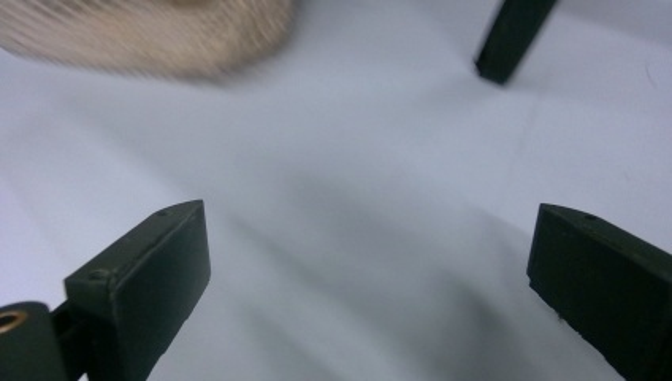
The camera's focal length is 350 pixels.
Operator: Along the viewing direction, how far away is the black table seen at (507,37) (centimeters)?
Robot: It's 13.5 cm away.
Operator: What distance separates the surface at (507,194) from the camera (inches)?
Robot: Roughly 4.9 in.
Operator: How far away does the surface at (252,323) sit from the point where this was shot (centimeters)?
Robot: 10.5 cm.
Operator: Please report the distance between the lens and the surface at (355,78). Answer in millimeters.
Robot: 151 mm or so.
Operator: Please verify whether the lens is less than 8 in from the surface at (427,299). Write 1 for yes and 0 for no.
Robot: 1
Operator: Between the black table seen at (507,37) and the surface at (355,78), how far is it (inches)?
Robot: Somewhere around 2.4 in.
